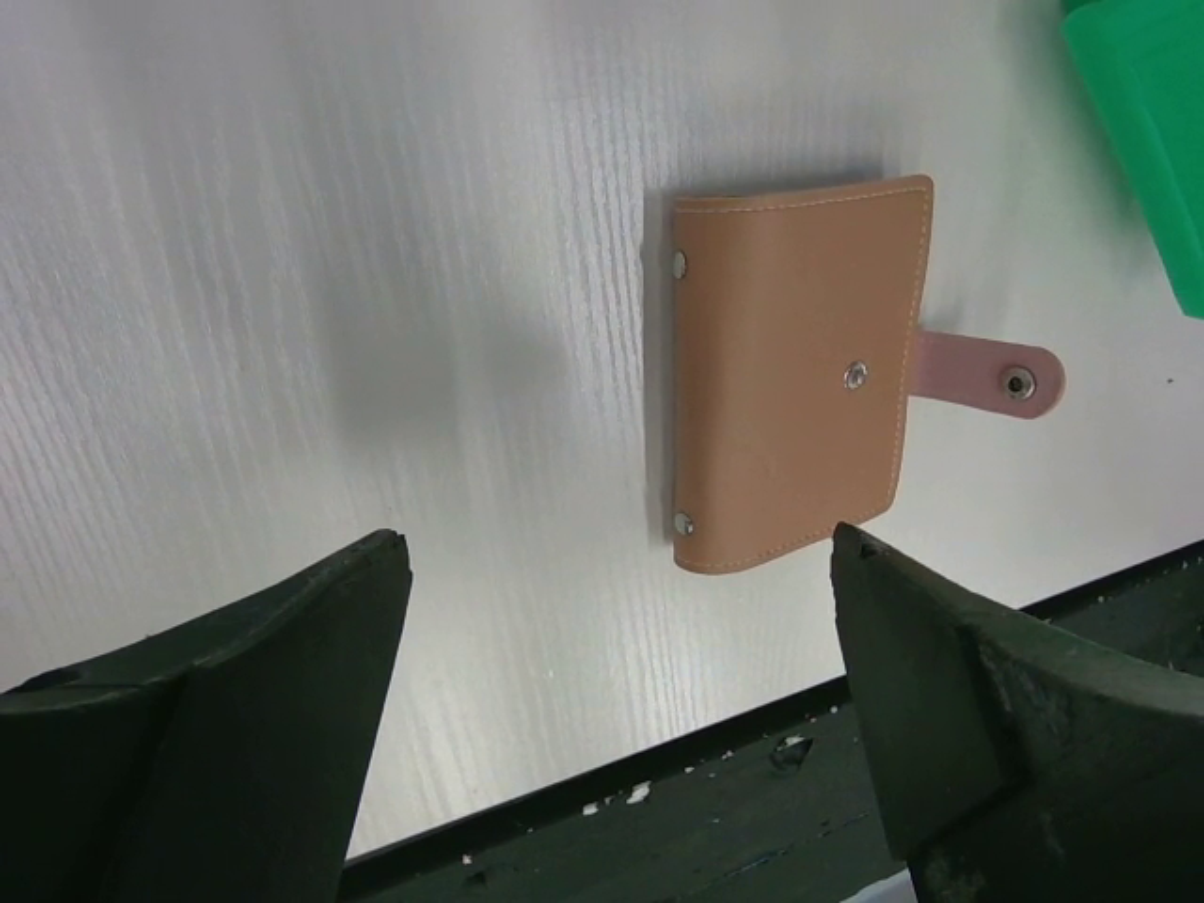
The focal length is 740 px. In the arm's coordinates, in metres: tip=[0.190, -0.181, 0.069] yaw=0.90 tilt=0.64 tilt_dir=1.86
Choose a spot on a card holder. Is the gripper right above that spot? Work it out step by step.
Card holder: at (800, 356)
Going straight down, the gripper lands at: (535, 456)
Gap right in the image: about 0.068 m
Gap up in the image: about 0.025 m
Image right, in the arm's axes = (cos(yaw), sin(yaw)) = (cos(0.90), sin(0.90)) = (0.622, 0.783)
Image up, in the arm's axes = (-sin(yaw), cos(yaw)) = (-0.783, 0.622)
Move = gap right * image right + gap up * image up = 0.068 * (0.622, 0.783) + 0.025 * (-0.783, 0.622) = (0.023, 0.069) m
Goal = tip + move = (0.190, -0.181) + (0.023, 0.069) = (0.213, -0.112) m
Length of the move = sqrt(0.023^2 + 0.069^2) = 0.073 m
Lined up (within 0.02 m)? 0.073 >= 0.02, so no
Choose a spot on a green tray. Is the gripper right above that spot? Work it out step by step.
Green tray: at (1135, 47)
Going straight down, the gripper lands at: (535, 456)
Gap right in the image: about 0.153 m
Gap up in the image: about 0.100 m
Image right, in the arm's axes = (cos(yaw), sin(yaw)) = (cos(0.90), sin(0.90)) = (0.622, 0.783)
Image up, in the arm's axes = (-sin(yaw), cos(yaw)) = (-0.783, 0.622)
Move = gap right * image right + gap up * image up = 0.153 * (0.622, 0.783) + 0.100 * (-0.783, 0.622) = (0.017, 0.182) m
Goal = tip + move = (0.190, -0.181) + (0.017, 0.182) = (0.207, 0.001) m
Length of the move = sqrt(0.017^2 + 0.182^2) = 0.183 m
Lined up (within 0.02 m)? 0.183 >= 0.02, so no
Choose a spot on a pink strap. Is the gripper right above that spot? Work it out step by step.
Pink strap: at (967, 371)
Going straight down, the gripper lands at: (535, 456)
Gap right in the image: about 0.129 m
Gap up in the image: about 0.014 m
Image right, in the arm's axes = (cos(yaw), sin(yaw)) = (cos(0.90), sin(0.90)) = (0.622, 0.783)
Image up, in the arm's axes = (-sin(yaw), cos(yaw)) = (-0.783, 0.622)
Move = gap right * image right + gap up * image up = 0.129 * (0.622, 0.783) + 0.014 * (-0.783, 0.622) = (0.069, 0.110) m
Goal = tip + move = (0.190, -0.181) + (0.069, 0.110) = (0.259, -0.071) m
Length of the move = sqrt(0.069^2 + 0.110^2) = 0.130 m
Lined up (within 0.02 m)? 0.130 >= 0.02, so no
